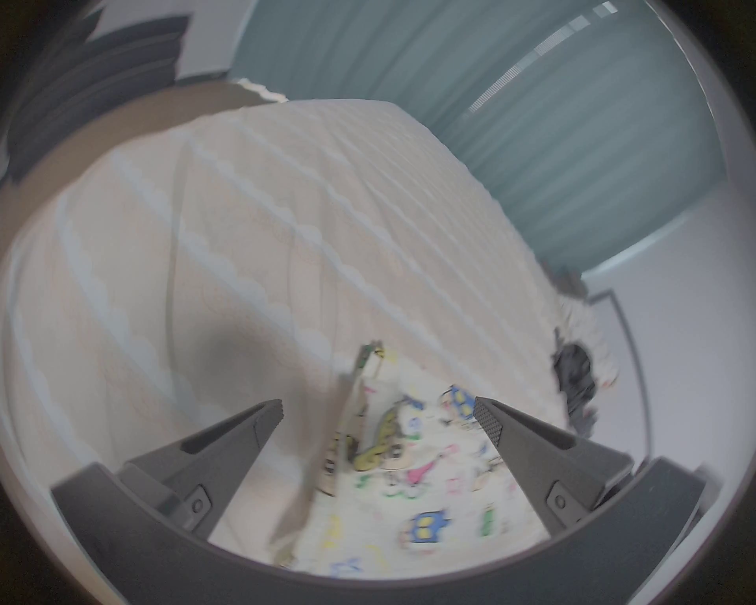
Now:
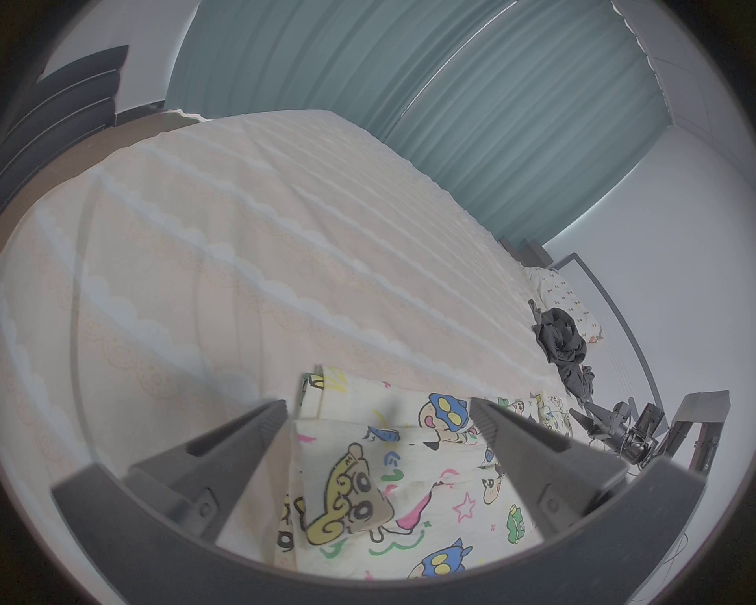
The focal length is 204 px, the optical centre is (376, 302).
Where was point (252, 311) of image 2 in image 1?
[332, 288]
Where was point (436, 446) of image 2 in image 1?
[447, 424]
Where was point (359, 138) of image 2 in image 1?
[422, 136]
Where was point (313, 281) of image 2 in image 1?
[378, 272]
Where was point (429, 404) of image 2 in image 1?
[449, 392]
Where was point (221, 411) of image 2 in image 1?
[301, 360]
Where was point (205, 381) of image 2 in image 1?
[292, 335]
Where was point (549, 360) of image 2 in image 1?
[560, 390]
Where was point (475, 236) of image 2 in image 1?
[516, 253]
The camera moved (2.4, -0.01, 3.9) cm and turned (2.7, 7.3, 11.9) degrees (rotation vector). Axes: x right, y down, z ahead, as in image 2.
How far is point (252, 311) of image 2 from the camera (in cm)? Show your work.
Same point in image 1: (332, 288)
Lens distortion: too large to triangulate
Depth by eye: about 12.6 cm
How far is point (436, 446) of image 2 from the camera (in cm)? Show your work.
Same point in image 1: (447, 424)
Lens distortion: too large to triangulate
Depth by eye: about 11.2 cm
